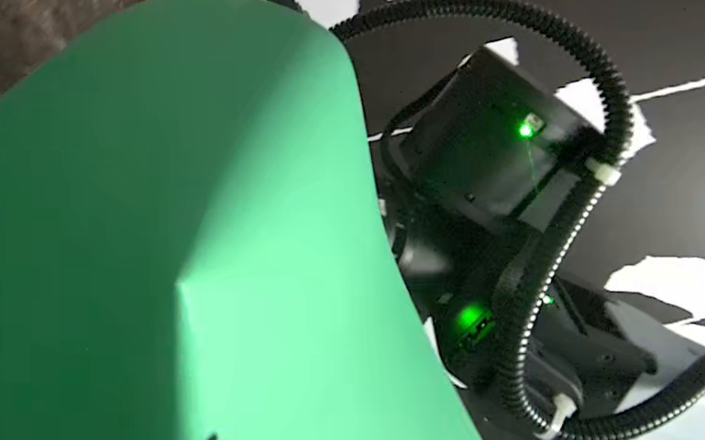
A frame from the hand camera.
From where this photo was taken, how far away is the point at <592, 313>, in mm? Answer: Estimated at 312 millimetres.
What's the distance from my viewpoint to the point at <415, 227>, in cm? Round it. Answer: The depth is 28 centimetres.
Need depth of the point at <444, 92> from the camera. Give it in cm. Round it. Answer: About 27 centimetres from the camera.
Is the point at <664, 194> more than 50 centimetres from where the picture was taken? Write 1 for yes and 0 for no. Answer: 1
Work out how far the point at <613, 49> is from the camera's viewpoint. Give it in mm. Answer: Looks like 638 millimetres.
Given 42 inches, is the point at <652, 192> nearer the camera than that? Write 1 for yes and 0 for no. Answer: 1
